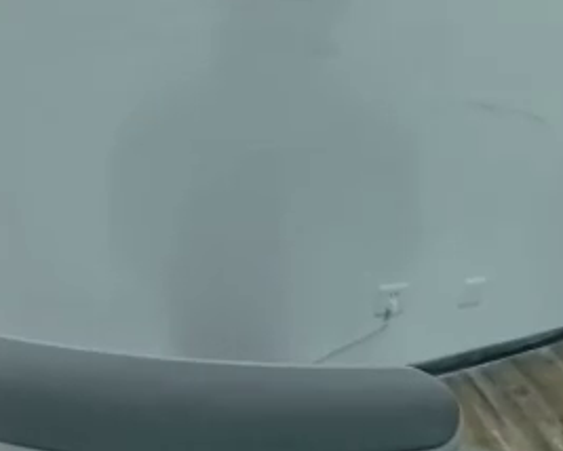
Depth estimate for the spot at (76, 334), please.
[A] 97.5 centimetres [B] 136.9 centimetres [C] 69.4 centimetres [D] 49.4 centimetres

[C] 69.4 centimetres

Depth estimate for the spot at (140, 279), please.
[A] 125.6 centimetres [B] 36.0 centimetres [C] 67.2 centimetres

[C] 67.2 centimetres

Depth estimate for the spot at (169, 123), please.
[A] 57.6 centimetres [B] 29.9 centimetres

[A] 57.6 centimetres

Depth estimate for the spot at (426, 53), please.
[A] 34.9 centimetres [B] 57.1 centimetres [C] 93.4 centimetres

[B] 57.1 centimetres

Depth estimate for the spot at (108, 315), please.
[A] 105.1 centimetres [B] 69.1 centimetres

[B] 69.1 centimetres

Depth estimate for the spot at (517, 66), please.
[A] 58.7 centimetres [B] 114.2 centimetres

[A] 58.7 centimetres

